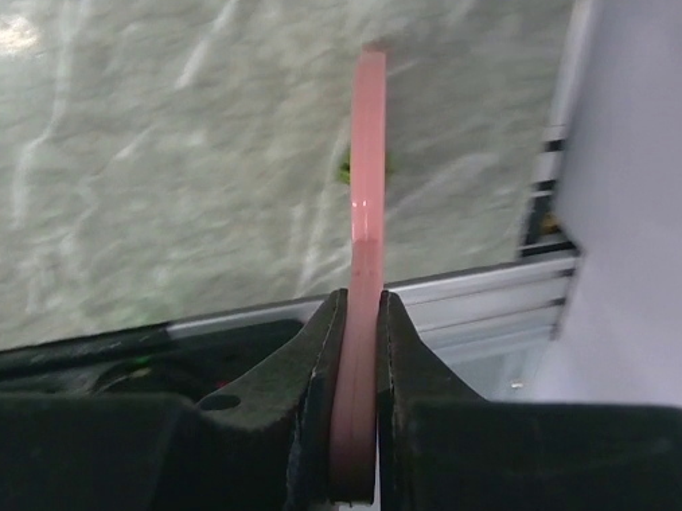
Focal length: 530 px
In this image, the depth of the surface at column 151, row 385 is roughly 12.1 in.
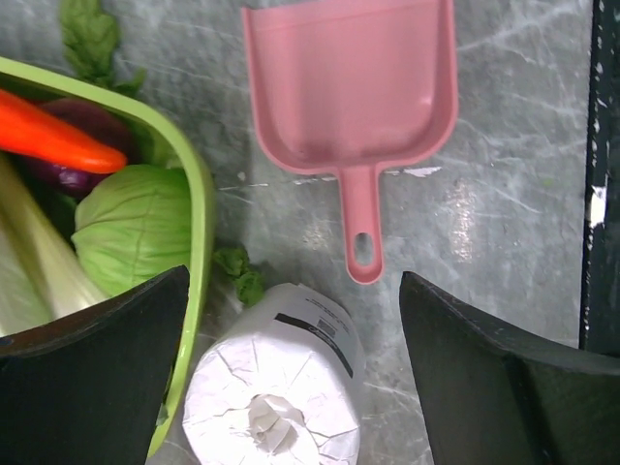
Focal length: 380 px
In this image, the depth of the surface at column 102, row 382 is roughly 3.5 in.
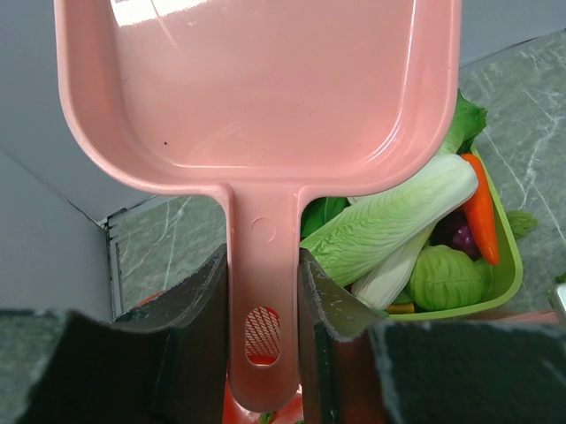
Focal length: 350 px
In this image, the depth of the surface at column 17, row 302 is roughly 17.2 in.
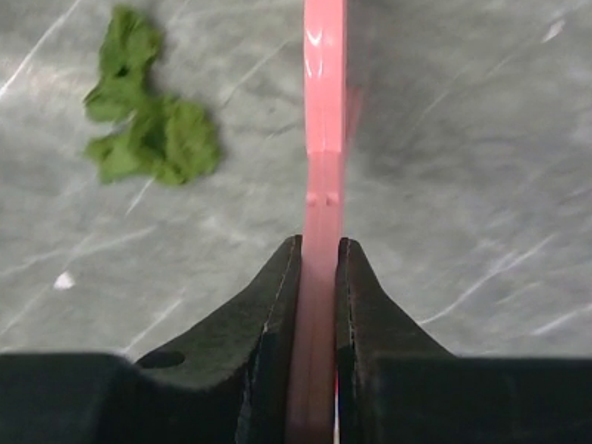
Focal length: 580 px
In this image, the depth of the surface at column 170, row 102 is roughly 10.3 in.
